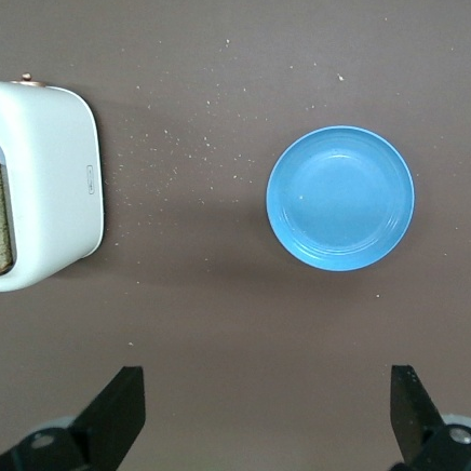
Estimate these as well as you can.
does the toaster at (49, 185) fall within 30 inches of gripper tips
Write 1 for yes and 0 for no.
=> 1
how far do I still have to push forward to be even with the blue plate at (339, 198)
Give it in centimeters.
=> 42.1
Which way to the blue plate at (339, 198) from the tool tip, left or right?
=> right
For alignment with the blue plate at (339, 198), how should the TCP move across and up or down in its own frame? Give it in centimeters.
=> right by 7.1 and up by 5.1
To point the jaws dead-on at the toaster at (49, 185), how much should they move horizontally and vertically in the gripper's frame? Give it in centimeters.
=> left by 25.6 and up by 7.1
